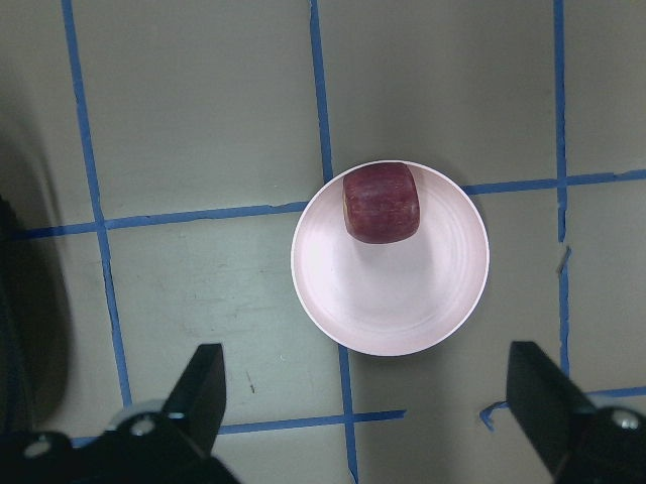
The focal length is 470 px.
plate position in the image: [395, 303]
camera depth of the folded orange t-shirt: Not in this picture
point [136, 328] camera depth: 50.5 cm
